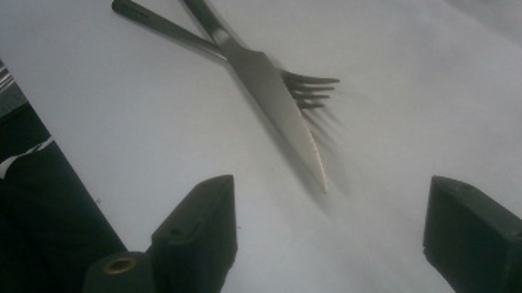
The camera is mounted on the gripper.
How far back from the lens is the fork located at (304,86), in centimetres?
Around 20.3 centimetres.
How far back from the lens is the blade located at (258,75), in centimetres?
Around 19.6 centimetres.
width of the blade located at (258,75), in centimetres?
Around 1.6 centimetres.
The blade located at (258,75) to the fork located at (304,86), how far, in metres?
Around 0.028 metres.
